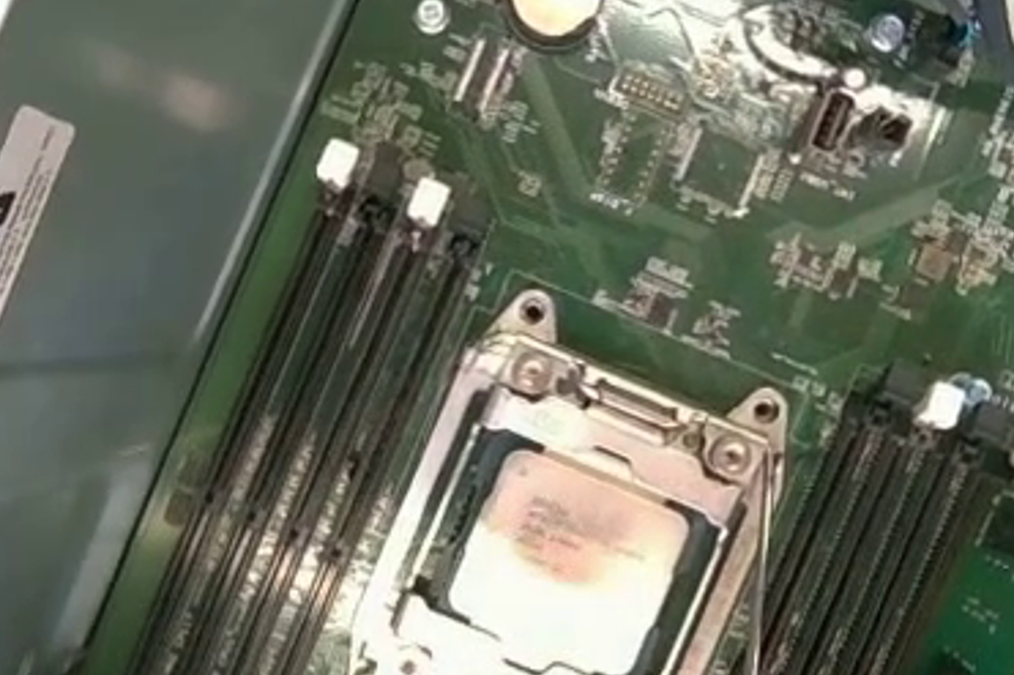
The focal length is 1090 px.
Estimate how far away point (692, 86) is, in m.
0.240
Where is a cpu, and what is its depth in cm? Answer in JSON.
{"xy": [558, 547], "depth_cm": 23.2}
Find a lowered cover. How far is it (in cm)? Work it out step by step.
Pixel: (627, 414)
Endpoints: (408, 487), (731, 620)
Size in pixels = sqrt((731 - 408)**2 + (620 - 487)**2) = 349 px
Real size ~ 7.7 cm
Depth = focal length * real size / size in pixels = 1090 * 7.7 / 349 = 24.0 cm
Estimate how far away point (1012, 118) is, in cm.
23.9
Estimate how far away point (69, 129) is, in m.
0.139
